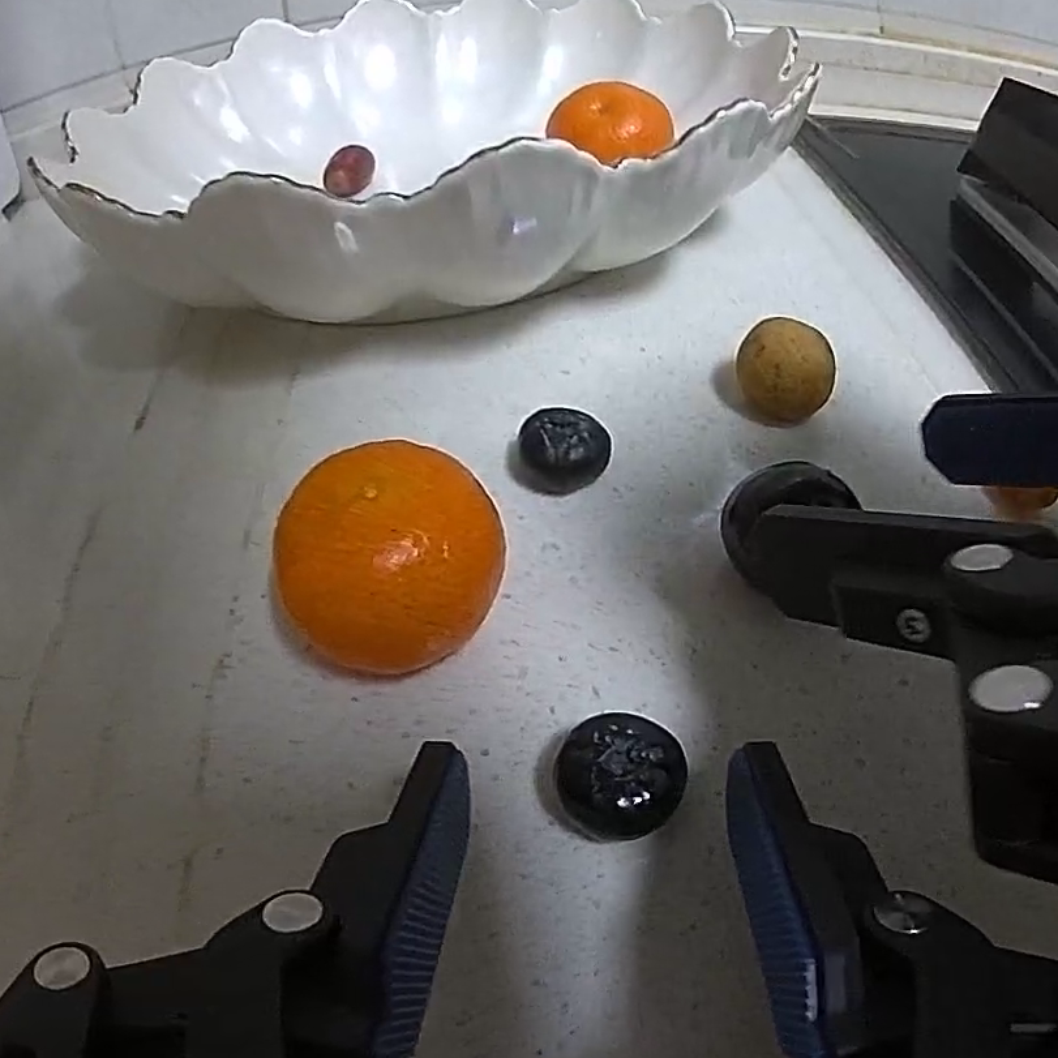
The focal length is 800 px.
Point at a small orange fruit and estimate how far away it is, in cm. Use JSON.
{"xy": [384, 539], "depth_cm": 13.6}
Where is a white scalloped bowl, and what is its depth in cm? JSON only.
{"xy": [449, 239], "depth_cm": 18.0}
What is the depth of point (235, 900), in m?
0.123
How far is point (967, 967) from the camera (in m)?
0.064
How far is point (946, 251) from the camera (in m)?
0.271
